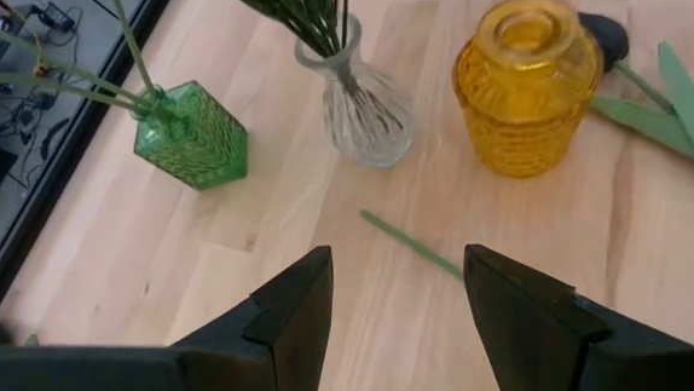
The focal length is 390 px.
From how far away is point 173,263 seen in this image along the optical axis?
12.58 inches

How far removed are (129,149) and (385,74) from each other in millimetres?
264

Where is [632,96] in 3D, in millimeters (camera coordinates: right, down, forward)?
(187, -65, 248)

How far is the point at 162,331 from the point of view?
29.7cm

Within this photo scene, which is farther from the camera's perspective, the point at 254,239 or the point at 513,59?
the point at 254,239

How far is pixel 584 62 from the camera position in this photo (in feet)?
0.609

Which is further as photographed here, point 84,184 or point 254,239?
point 84,184

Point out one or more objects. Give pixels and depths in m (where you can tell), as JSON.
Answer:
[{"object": "clear vase", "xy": [362, 105]}, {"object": "green vase", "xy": [192, 136], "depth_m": 0.286}, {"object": "thin green stem", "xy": [411, 245], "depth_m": 0.258}]

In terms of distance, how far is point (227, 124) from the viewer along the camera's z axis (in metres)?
0.323

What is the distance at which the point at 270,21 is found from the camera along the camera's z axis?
1.333ft

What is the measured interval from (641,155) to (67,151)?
508 millimetres

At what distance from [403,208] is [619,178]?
0.134 meters

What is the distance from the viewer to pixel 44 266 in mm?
369

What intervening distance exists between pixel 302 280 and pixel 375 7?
0.341 meters

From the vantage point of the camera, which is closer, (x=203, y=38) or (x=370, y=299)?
(x=370, y=299)

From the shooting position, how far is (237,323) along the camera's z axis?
0.064 metres

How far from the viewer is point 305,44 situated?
0.677 ft

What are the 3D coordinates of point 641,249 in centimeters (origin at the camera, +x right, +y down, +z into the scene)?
(16.5, 3.0, 21.2)
